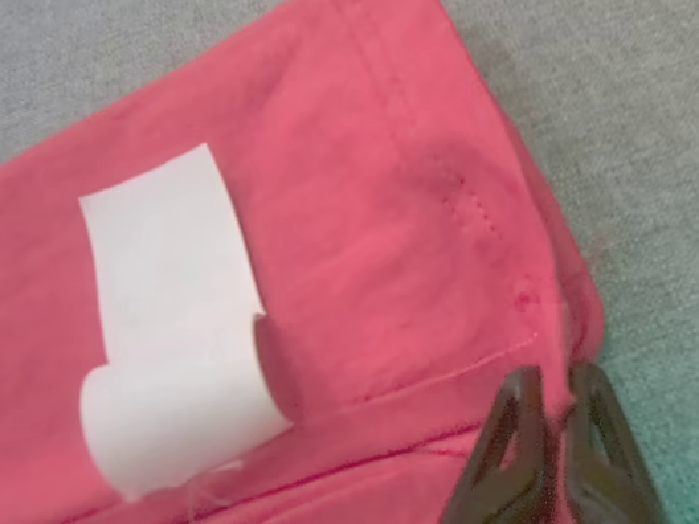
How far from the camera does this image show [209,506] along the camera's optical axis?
0.113 metres

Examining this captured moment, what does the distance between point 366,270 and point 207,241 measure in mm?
33

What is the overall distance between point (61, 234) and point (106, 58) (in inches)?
2.39

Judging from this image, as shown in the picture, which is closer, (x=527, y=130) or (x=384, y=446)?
(x=384, y=446)

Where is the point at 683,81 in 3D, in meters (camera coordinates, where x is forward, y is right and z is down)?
(0.117, 0.062, -0.036)

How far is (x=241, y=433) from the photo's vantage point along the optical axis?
10.9 centimetres

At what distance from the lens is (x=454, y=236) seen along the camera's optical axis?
0.114 m

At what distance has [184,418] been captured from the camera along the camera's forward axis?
111mm

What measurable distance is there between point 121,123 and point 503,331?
95mm

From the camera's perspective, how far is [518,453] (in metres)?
0.079

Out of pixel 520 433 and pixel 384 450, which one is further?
pixel 384 450

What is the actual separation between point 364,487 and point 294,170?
0.206 ft

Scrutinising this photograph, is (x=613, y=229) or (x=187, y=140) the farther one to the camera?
(x=187, y=140)

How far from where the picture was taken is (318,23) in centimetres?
14.4

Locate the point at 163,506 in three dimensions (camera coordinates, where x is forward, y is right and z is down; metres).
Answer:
(0.114, -0.029, 0.040)

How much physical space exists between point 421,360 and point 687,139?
0.205 ft

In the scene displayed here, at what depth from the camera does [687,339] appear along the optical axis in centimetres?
9.2

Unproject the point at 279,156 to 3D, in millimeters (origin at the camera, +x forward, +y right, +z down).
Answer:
(138, -12, -20)

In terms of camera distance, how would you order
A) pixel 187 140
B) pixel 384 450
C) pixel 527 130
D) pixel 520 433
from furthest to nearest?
1. pixel 187 140
2. pixel 527 130
3. pixel 384 450
4. pixel 520 433

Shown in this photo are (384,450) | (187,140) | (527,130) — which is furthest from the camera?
(187,140)

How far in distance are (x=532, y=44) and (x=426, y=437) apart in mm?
85

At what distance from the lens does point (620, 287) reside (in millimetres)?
101

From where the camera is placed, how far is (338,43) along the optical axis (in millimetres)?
140
